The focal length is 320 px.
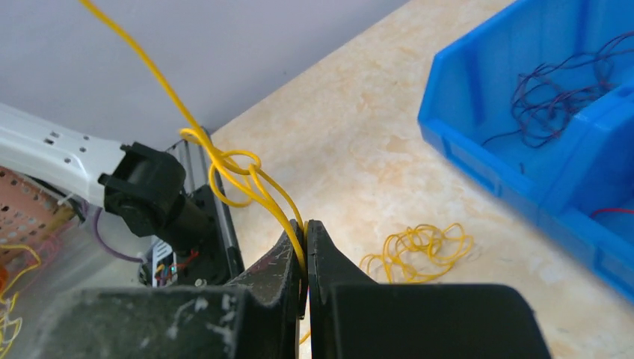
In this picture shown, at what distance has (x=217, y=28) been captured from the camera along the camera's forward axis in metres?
0.602

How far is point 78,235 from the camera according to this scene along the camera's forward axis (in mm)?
617

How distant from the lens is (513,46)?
0.323 m

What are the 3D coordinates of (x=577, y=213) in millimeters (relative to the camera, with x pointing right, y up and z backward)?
(176, -21, -216)

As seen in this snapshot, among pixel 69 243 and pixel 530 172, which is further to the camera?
pixel 69 243

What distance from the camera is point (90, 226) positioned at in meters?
0.620

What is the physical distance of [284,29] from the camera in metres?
0.645

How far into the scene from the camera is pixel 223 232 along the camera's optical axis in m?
0.449

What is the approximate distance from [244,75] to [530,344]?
0.700 meters

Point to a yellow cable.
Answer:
[233,166]

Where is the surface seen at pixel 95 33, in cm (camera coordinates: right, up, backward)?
(-37.5, 25.1, -53.9)

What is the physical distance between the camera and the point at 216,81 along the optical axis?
65.5cm

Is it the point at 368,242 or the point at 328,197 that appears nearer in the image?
the point at 368,242

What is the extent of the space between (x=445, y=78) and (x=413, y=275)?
0.191 metres

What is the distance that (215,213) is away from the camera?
47.4cm

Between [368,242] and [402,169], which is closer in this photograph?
[368,242]

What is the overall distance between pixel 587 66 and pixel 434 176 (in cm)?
20.4

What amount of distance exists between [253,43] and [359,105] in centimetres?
28.5
